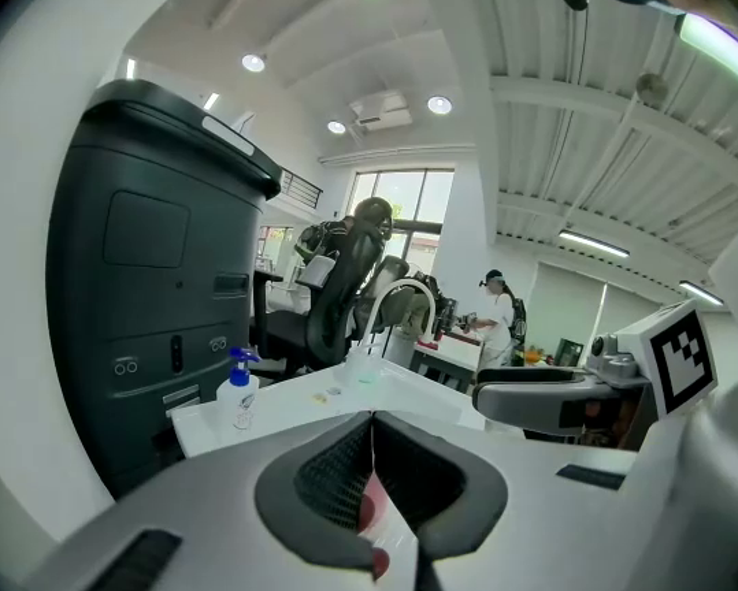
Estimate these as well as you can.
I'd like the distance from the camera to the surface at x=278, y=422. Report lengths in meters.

approx. 0.347 m

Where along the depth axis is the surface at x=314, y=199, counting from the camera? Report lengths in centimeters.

approx. 677.0 cm

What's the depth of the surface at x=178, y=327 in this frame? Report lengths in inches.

approx. 13.3 in

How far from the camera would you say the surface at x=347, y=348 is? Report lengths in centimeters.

approx. 102.0 cm

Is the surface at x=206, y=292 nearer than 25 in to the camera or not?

yes

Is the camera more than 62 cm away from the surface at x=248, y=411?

no

